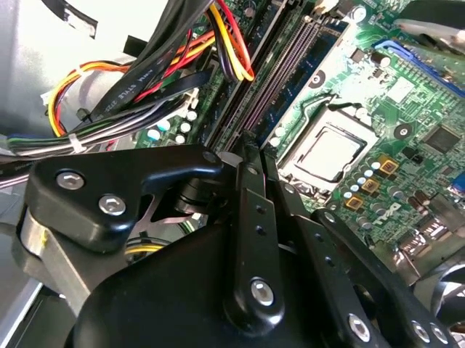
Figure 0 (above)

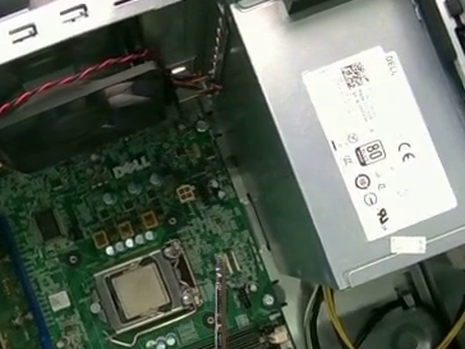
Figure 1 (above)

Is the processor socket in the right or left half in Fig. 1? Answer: Left.
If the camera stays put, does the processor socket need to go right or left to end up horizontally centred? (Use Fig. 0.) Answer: Left.
